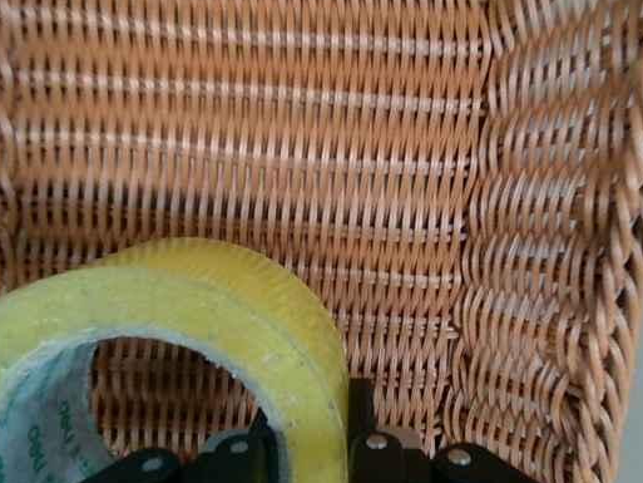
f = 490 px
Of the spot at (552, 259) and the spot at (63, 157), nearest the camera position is the spot at (552, 259).
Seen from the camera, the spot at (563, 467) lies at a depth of 15 cm.
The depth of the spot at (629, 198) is 13 cm.
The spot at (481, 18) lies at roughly 18 cm from the camera.
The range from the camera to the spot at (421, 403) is 20 cm.
